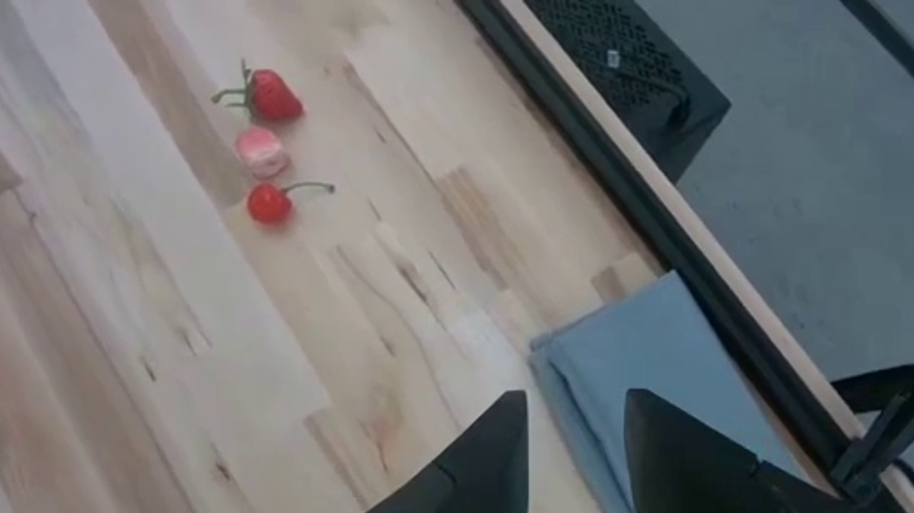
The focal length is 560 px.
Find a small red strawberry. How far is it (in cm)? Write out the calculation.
Position in the image: (270, 101)
Endpoints: (254, 116), (271, 69)
Size in pixels = sqrt((271 - 254)^2 + (116 - 69)^2) = 50 px
True size ≈ 3.3 cm
Depth = focal length * true size / size in pixels = 560 * 3.3 / 50 = 37.0 cm
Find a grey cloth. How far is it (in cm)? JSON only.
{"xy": [643, 344], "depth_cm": 34.8}
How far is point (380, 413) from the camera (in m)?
0.343
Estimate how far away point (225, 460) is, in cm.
32.8
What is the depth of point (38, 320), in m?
0.339
